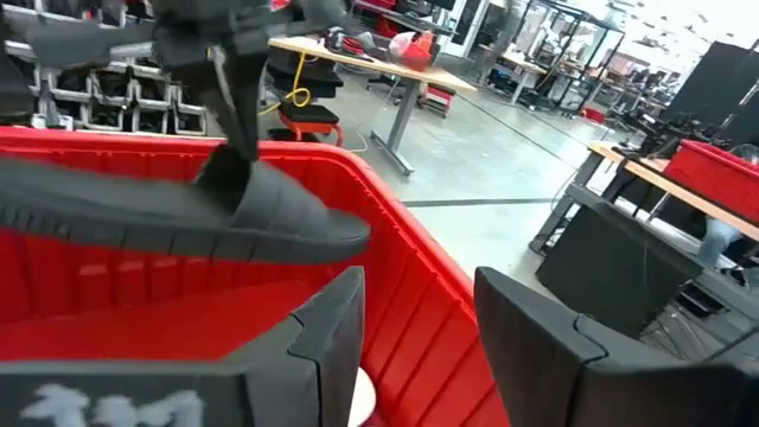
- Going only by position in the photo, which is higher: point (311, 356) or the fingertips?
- The fingertips.
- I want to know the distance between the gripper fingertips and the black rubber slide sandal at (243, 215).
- Approx. 0.193 metres.
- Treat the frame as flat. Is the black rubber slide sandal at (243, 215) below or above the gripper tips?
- Above.
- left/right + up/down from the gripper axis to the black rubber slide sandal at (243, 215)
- 0.108 metres to the left and 0.039 metres down.
